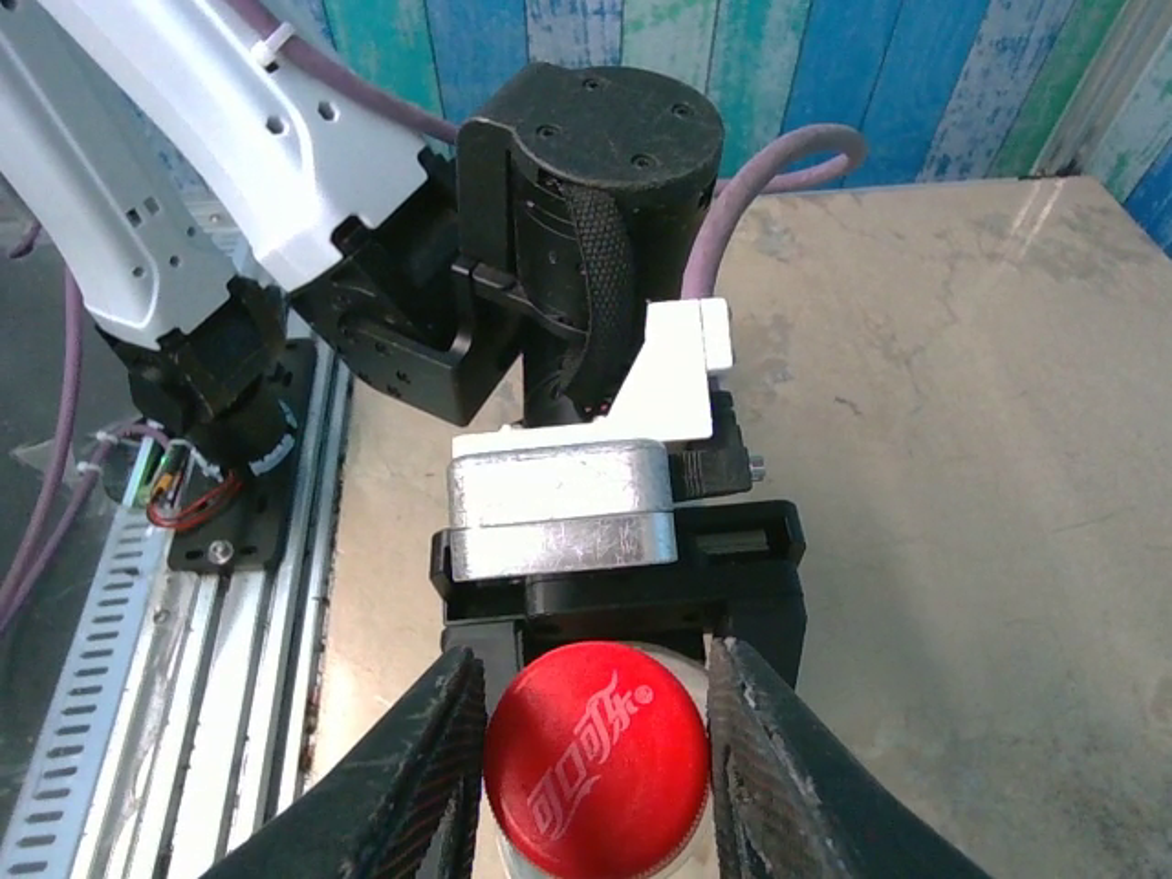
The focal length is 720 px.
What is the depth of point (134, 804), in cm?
37.8
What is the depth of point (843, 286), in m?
0.611
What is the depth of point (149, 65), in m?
0.211
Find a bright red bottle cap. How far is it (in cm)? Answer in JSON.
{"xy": [596, 755], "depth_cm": 8.7}
